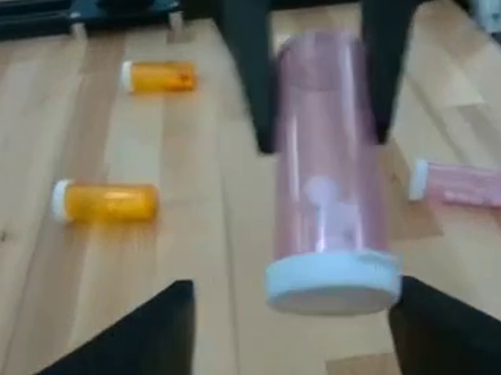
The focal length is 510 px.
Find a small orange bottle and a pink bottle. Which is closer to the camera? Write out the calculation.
Small orange bottle: at (84, 202), depth ≈ 33.2 cm
Pink bottle: at (336, 270), depth ≈ 9.0 cm
Depths: 9.0 < 33.2
Closer to the camera: pink bottle
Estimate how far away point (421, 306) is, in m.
0.090
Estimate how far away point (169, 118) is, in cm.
42.9
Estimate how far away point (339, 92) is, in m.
0.111
